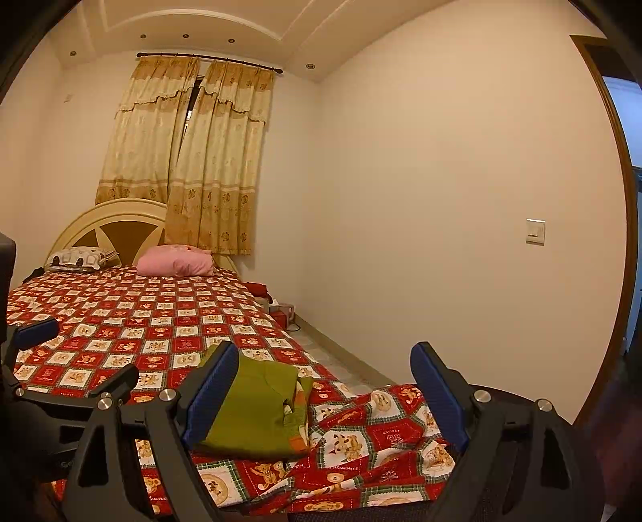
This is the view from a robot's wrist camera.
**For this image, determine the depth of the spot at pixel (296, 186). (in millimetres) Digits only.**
2342

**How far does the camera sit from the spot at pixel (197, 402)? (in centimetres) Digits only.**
7.4

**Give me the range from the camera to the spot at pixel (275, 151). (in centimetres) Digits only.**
216.5

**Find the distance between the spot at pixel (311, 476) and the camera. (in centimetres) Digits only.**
26.0

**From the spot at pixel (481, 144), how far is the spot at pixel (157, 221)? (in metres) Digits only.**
2.283

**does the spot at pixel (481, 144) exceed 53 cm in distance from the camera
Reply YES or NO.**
YES

